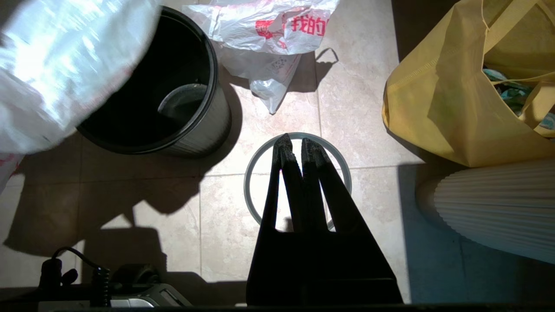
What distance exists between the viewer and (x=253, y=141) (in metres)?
0.683

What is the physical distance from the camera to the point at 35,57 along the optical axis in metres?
0.258

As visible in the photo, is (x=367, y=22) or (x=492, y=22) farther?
(x=367, y=22)

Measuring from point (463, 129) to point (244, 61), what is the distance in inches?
16.98

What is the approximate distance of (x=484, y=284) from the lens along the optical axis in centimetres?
58.7

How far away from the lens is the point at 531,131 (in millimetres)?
344

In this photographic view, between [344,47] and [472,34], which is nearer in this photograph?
[472,34]

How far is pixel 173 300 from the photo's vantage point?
47.8 cm

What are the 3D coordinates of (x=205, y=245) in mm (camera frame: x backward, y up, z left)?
(-642, -206, 171)

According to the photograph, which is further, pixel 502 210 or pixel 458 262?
pixel 458 262

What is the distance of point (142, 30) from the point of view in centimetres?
29.6

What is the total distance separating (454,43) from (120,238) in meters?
0.777

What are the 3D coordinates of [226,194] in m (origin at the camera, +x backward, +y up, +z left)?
(-0.663, -0.090, 0.125)

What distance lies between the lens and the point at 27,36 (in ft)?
0.847

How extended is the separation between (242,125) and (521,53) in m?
0.540

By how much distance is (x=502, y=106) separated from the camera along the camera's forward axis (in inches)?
14.02

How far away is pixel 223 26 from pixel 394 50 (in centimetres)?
45.1
